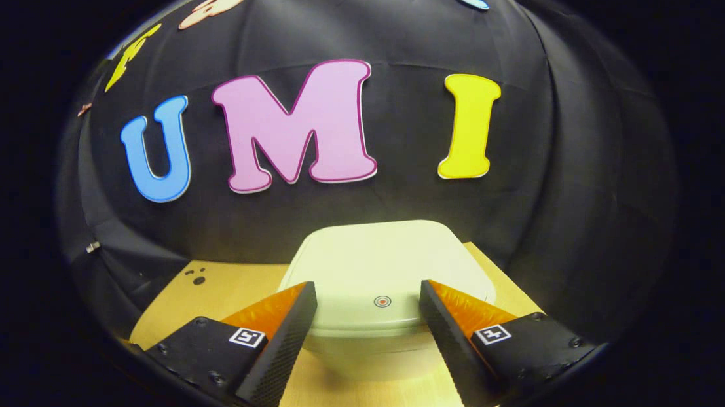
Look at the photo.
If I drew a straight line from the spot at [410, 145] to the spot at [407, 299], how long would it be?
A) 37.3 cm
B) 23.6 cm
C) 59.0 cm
A) 37.3 cm
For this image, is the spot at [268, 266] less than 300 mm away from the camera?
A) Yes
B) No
B) No
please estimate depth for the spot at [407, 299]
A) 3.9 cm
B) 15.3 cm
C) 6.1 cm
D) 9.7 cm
B) 15.3 cm
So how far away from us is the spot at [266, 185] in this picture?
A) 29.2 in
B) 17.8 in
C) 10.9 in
B) 17.8 in
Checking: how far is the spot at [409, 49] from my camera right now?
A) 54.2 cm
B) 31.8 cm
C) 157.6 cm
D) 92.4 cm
B) 31.8 cm
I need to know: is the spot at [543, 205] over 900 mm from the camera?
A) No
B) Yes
A) No
